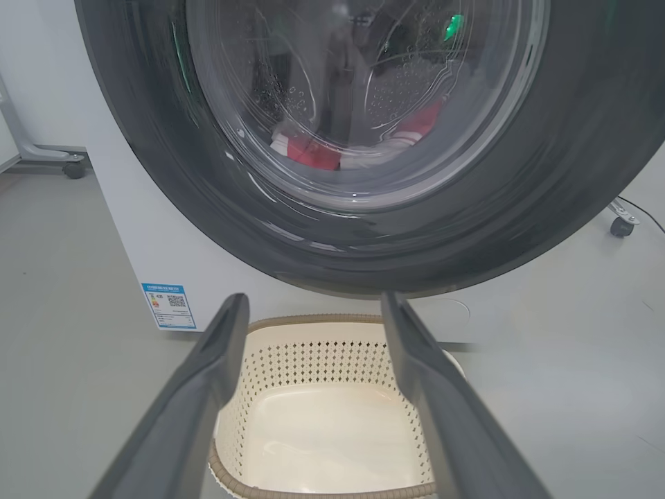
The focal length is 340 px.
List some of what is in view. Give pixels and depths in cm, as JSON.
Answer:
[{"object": "clothes", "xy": [313, 151], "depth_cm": 39.6}]

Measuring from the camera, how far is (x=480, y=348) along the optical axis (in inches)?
21.96

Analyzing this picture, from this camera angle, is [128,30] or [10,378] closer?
[128,30]

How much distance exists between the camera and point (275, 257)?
0.37 metres

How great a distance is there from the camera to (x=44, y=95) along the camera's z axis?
2.584 feet

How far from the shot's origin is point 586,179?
1.073ft

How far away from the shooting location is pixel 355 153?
16.12 inches

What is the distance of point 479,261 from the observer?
378 mm

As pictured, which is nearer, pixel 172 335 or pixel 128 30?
pixel 128 30

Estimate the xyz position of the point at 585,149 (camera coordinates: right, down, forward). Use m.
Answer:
(0.227, -0.090, 0.316)

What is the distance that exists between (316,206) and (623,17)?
29.5cm

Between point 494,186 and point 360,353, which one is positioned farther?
point 360,353

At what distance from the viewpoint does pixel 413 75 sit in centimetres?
37.6

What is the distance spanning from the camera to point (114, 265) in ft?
2.05

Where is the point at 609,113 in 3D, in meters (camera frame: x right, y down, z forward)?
(0.235, -0.116, 0.298)

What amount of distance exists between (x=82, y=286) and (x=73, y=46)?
0.43 metres

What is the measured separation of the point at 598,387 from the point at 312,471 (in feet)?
1.78

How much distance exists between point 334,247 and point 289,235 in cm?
5.1
